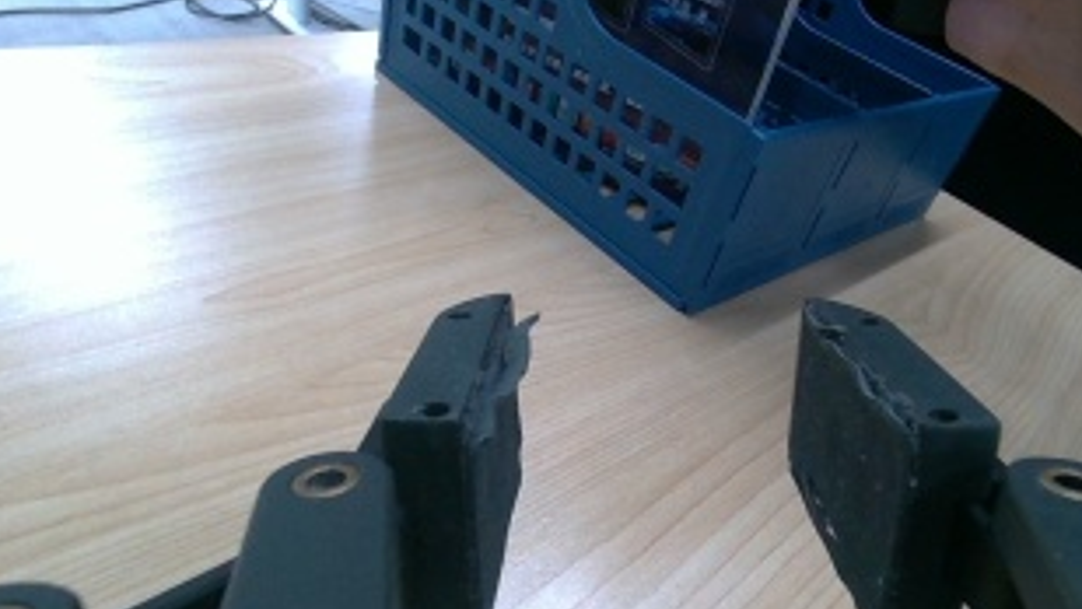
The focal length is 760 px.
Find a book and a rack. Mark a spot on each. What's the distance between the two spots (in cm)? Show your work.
Book: at (709, 5), depth ≈ 32.0 cm
Rack: at (775, 176), depth ≈ 31.4 cm
Offset across the image ≈ 7.9 cm
Depth offset = 32.0 − 31.4 = 0.6 cm
Distance = √(offset across the image² + depth offset²) = √(7.9² + 0.6²) = 7.9 cm
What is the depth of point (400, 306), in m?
0.295
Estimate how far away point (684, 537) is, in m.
0.247
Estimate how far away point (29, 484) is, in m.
0.201
